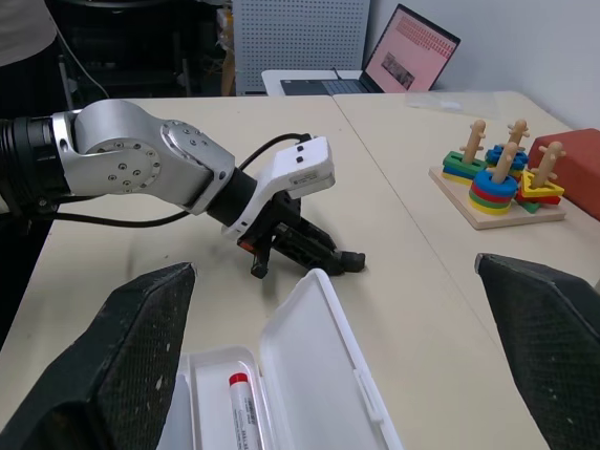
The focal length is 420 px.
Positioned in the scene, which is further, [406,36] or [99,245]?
[406,36]

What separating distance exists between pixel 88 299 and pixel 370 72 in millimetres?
1177

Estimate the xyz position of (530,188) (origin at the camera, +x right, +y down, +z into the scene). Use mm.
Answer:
(281, -45, 501)

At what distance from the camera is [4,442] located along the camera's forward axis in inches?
2.07

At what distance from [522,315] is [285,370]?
0.218 m

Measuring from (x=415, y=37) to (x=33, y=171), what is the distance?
3.569 ft

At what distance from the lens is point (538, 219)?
49.7 cm

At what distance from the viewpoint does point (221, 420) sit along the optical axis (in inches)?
10.98

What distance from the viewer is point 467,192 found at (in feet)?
1.712

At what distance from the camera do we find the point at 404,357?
1.095ft

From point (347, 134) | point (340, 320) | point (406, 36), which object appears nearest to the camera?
point (340, 320)

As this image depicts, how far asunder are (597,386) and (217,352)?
11.20 inches

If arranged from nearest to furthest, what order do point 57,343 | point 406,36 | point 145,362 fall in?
point 145,362 → point 57,343 → point 406,36

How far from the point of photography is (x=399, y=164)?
1.927 feet

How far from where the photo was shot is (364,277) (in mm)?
401

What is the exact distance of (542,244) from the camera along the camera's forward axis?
46.9cm

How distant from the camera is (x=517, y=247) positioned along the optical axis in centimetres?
46.3

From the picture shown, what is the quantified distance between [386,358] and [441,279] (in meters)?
0.118

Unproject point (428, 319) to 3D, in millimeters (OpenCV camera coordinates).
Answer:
(115, 84, 367)

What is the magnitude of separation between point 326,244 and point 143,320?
32.0 cm

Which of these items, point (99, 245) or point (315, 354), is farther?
point (99, 245)

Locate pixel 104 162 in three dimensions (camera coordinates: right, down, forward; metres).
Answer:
(-0.131, -0.042, 0.276)
